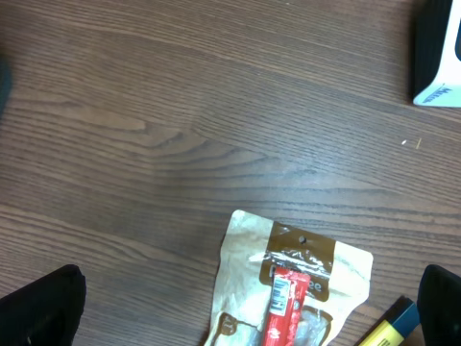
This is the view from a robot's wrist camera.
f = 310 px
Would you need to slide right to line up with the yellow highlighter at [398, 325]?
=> yes
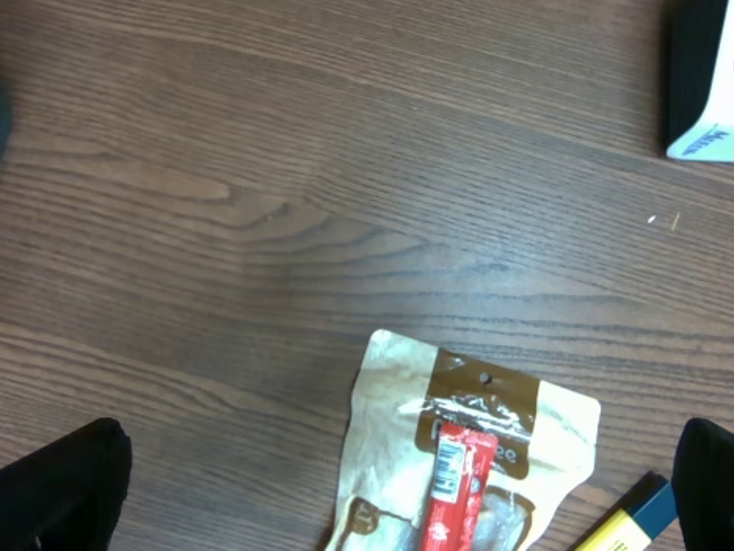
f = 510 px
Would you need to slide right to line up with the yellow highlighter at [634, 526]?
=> yes
